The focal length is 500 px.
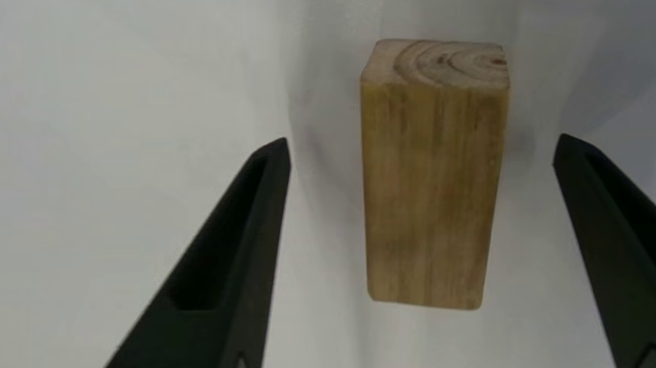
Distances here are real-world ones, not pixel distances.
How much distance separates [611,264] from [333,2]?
0.268 ft

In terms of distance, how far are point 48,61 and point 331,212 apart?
0.284 ft

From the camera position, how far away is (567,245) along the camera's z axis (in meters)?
0.14

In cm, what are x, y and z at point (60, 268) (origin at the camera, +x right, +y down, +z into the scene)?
(-9.5, 3.0, 19.2)

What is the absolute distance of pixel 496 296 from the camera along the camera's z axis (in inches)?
5.99

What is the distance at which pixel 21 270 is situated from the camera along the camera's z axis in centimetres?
19.7

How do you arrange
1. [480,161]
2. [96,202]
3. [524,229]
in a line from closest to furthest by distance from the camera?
[480,161], [524,229], [96,202]

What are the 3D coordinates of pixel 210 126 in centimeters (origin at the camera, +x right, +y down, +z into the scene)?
(-3.2, -1.6, 14.2)

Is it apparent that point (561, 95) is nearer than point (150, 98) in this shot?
Yes

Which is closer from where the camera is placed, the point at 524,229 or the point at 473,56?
the point at 473,56

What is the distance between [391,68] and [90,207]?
120 mm

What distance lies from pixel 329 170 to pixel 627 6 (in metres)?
0.08

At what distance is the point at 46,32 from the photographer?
13.7cm

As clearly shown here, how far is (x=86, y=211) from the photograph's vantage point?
6.77 inches

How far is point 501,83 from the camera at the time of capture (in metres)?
0.09

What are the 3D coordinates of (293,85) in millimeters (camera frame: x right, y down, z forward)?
(-8, -25, 129)

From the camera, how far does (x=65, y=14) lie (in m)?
0.13

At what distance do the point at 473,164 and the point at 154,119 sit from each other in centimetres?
9.3

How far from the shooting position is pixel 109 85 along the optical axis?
5.59 inches

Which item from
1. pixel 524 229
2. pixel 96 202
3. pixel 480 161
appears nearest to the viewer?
pixel 480 161

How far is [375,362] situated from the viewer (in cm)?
18.3

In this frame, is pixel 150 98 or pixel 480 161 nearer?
pixel 480 161
